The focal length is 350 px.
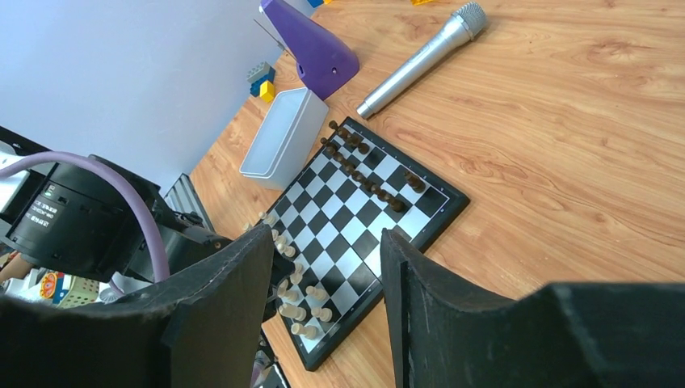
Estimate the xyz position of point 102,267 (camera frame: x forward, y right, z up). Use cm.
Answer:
(25.9, -17.8, -5.7)

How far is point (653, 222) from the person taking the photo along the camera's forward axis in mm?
294

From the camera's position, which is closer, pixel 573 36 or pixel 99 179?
pixel 99 179

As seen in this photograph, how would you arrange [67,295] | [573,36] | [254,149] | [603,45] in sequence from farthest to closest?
[67,295] → [254,149] → [573,36] → [603,45]

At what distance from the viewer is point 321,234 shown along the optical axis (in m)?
0.509

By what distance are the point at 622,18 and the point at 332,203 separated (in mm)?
420

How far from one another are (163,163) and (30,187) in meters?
0.733

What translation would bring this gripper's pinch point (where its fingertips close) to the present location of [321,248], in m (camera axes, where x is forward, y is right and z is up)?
(0.346, -0.020, -0.062)

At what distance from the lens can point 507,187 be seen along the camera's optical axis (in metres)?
0.387

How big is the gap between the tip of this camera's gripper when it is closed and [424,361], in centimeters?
8.6

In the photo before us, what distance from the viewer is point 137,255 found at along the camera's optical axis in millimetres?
249

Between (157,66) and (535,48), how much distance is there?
2.623 feet

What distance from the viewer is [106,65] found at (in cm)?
77.8

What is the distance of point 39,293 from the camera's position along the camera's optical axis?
89.6 centimetres

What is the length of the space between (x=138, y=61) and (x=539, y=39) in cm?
82.0

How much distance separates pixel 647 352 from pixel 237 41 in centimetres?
99.8

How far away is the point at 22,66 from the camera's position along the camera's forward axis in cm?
70.8

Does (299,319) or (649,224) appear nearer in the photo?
(649,224)

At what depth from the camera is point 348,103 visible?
2.124 feet

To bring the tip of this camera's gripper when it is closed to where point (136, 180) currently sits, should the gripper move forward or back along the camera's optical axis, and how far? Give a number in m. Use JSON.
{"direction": "forward", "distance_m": 0.122}

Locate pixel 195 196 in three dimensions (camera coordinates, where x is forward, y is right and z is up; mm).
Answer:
(868, -362, -12)

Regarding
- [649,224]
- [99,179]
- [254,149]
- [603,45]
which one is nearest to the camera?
[99,179]

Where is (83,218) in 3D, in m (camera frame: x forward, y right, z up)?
(0.241, -0.180, -0.019)

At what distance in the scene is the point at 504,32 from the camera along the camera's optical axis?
0.493 m

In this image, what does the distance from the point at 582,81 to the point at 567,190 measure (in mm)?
138

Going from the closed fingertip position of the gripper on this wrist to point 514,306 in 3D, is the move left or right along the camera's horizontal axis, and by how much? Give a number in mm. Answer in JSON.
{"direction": "right", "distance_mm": 26}

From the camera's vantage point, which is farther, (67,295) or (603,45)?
(67,295)
